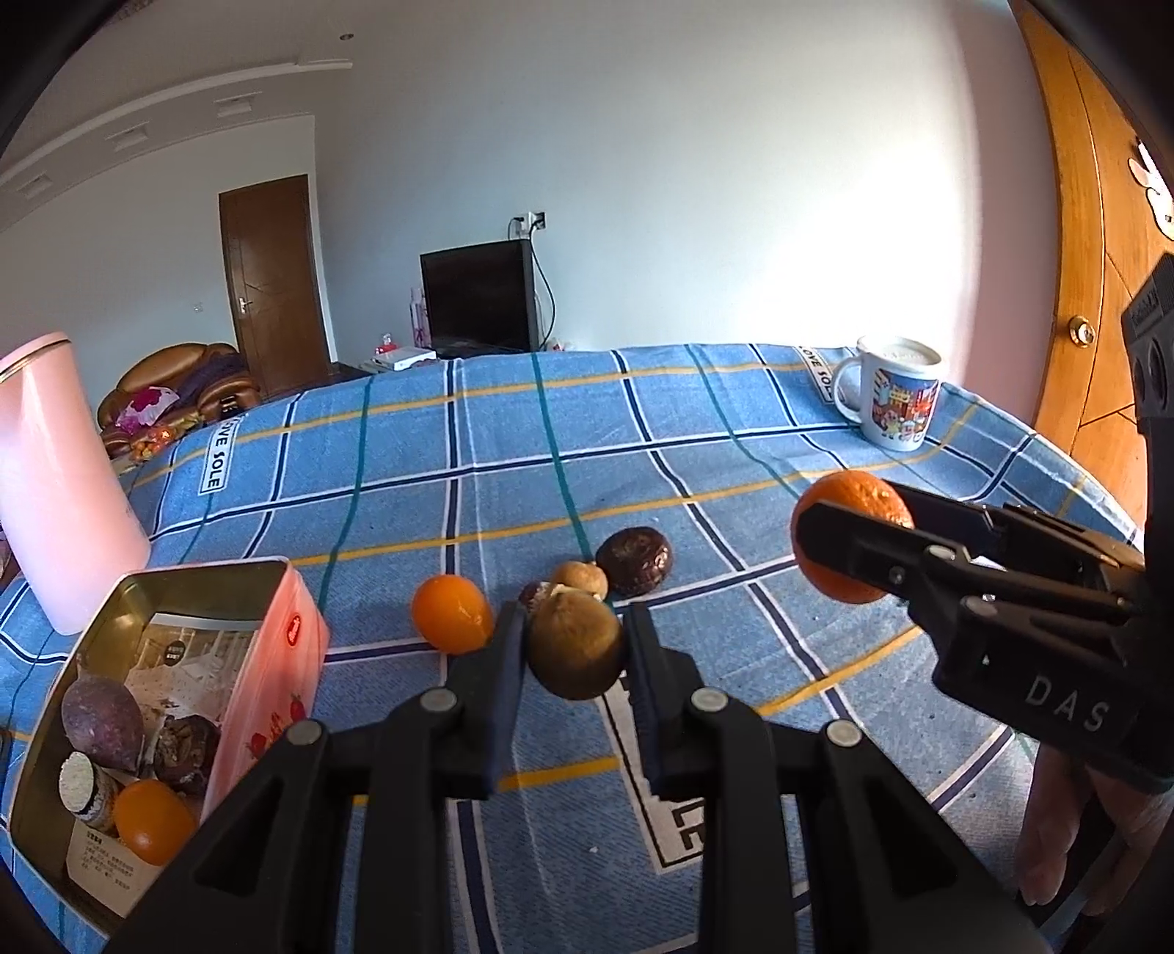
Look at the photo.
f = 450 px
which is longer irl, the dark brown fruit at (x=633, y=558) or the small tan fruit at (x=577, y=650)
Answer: the dark brown fruit
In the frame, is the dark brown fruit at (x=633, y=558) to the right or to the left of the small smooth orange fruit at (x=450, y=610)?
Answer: right
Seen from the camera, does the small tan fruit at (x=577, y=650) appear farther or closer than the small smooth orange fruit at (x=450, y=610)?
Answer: closer
